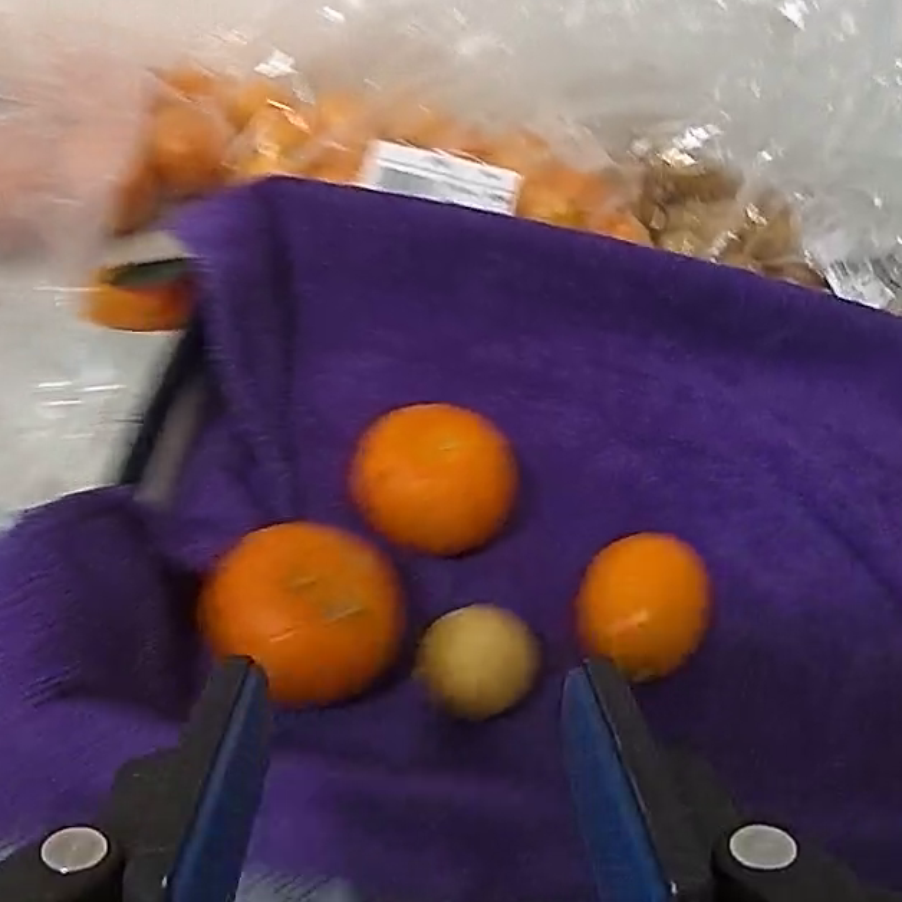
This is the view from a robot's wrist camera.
Would you say the small yellow-green fruit is wider than 4 cm? Write 1 for yes and 0 for no.
Answer:
0
closer one? the purple towel / the small yellow-green fruit
Answer:
The small yellow-green fruit.
